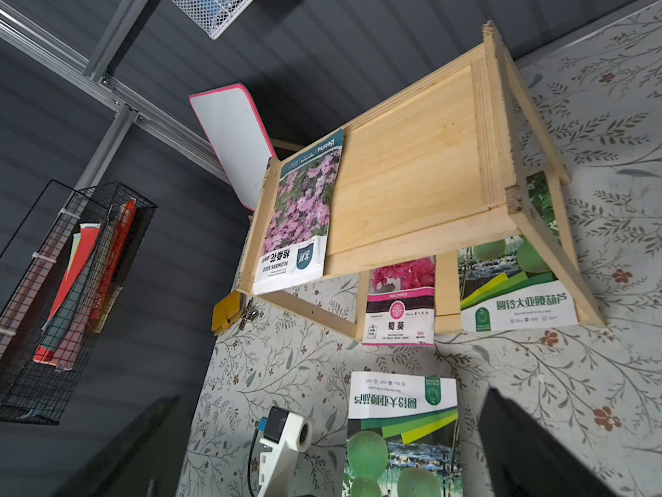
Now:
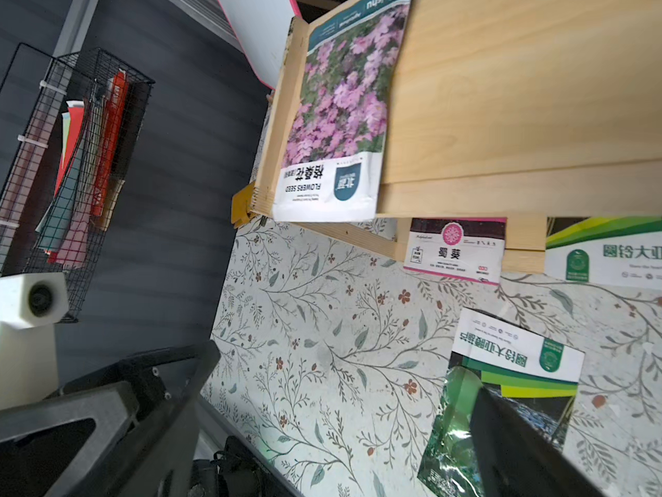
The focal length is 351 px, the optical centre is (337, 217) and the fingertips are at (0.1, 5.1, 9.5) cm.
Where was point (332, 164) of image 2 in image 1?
[295, 247]
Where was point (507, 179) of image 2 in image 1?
[394, 240]
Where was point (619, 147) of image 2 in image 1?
[441, 215]
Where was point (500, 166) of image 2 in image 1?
[390, 234]
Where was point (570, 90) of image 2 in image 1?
[420, 190]
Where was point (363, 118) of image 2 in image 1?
[314, 215]
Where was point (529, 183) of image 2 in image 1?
[404, 241]
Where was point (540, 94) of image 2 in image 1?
[408, 193]
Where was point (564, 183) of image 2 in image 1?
[419, 238]
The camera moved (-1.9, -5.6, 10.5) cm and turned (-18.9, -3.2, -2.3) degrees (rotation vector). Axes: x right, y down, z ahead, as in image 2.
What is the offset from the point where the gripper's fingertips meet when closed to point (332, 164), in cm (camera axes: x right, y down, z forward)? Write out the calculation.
In image 1: (295, 247)
Lens distortion: small, but non-square pixels can throw off triangulation
Estimated depth ≈ 25.2 cm
Right of the camera ≈ -0.3 cm
Down from the camera ≈ -3.6 cm
Offset = (right, down, depth) - fingertips = (-0.3, -3.6, 25.2) - (0.1, 5.1, 9.5) = (-0.4, -8.7, 15.7) cm
Would the fingertips close on that exact spot? no
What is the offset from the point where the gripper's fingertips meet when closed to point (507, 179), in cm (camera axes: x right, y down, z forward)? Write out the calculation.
In image 1: (394, 240)
Lens distortion: small
With the camera's turn undone = (394, 240) rotated by (18.9, 3.2, 2.3) degrees = (418, 124)
Shift in x = 418 - 507 = -89 px
Pixels from centre = 418 - 337 = 81 px
Depth = (focal length × move right - pixels from centre × move ahead) / shift = (351 × (-1.9) - 81 × 10.5) / (-89) = (-666.9 - 850.5) / (-89) = -1517.4 / (-89) = 17.0 cm
Right of the camera ≈ 8.3 cm
Down from the camera ≈ -1.7 cm
Offset = (right, down, depth) - fingertips = (8.3, -1.7, 17.0) - (0.1, 5.1, 9.5) = (8.2, -6.8, 7.5) cm
Would the fingertips close on that exact spot? no
